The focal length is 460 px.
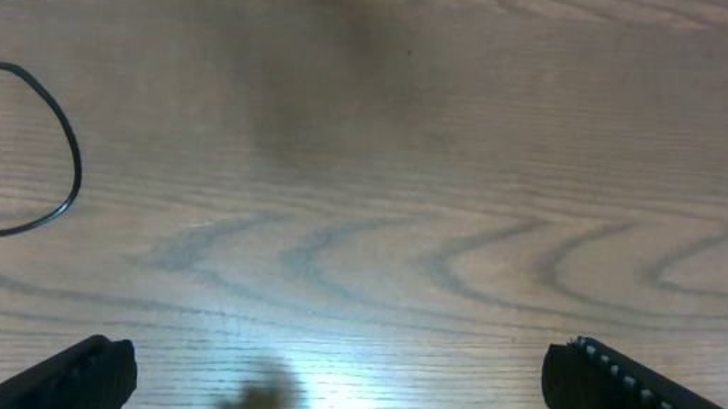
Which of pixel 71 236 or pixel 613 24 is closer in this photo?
pixel 71 236

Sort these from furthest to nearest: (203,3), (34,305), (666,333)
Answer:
(666,333)
(203,3)
(34,305)

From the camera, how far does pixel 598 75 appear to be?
40.9cm

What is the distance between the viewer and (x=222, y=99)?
1.181ft

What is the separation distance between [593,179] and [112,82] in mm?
405

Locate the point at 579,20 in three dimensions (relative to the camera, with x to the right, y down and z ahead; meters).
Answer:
(0.189, -0.162, 0.410)

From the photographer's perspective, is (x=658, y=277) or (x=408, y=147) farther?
(x=658, y=277)

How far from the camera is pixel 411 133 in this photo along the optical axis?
381 mm

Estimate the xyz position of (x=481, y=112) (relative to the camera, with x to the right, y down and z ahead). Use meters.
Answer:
(0.099, -0.078, 0.391)

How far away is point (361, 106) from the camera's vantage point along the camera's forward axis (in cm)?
37.6

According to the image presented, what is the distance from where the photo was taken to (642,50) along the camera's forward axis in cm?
41.7

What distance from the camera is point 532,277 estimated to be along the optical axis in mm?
387

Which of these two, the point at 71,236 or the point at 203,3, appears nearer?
the point at 71,236

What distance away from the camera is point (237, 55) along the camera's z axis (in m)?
0.364

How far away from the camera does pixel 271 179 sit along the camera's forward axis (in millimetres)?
361

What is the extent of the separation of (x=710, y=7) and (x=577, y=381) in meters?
0.491

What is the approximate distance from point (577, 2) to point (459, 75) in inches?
5.17

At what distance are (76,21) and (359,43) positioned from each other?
224 millimetres

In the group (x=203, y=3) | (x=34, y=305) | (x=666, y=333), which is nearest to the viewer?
(x=34, y=305)

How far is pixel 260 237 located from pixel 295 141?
0.267ft

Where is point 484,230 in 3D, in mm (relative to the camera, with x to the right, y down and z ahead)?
(99, 22, 384)

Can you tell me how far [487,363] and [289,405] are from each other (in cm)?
16.2

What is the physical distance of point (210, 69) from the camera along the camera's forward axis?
0.360 m
